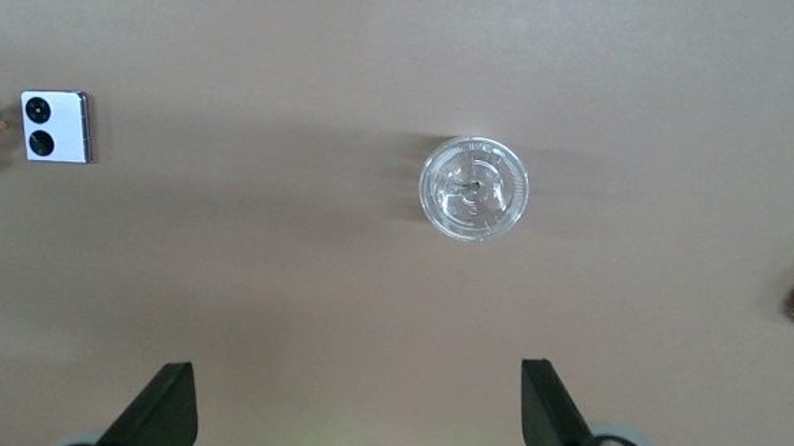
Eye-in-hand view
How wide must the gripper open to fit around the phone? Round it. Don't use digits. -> Three inches.
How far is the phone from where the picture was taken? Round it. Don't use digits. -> Twenty-six inches.
